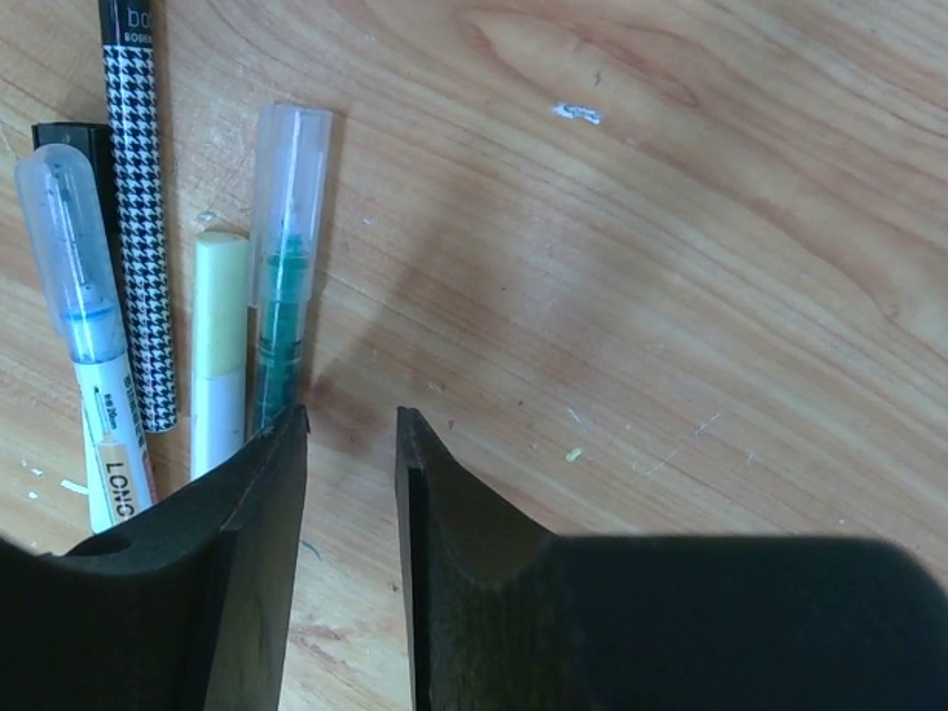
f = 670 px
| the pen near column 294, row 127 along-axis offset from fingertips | 3.5 centimetres |
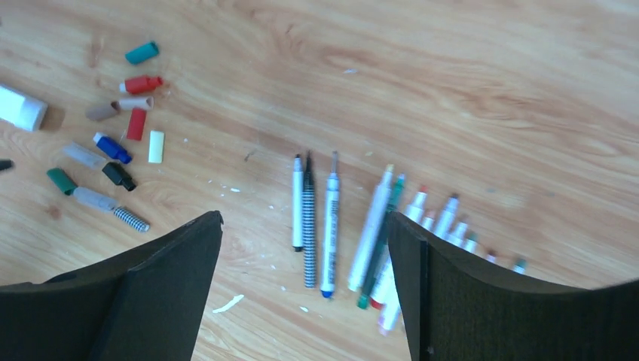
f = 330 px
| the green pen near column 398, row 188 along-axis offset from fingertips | 9.1 centimetres |
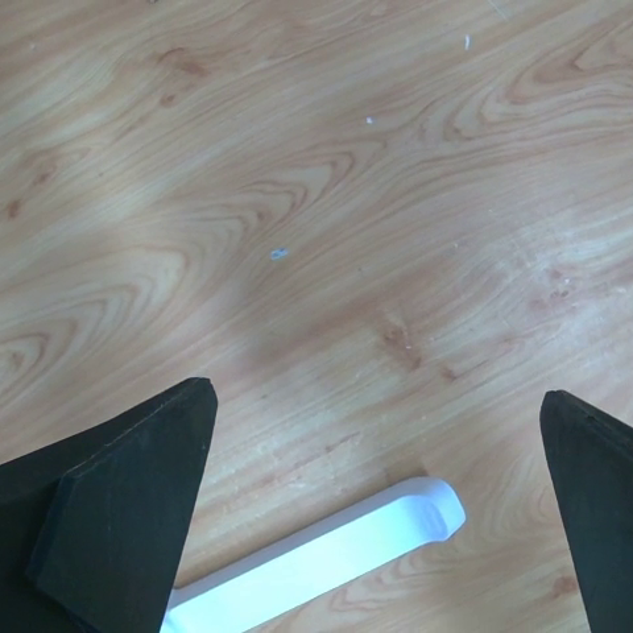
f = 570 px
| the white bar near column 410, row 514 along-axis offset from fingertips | 3.0 centimetres |
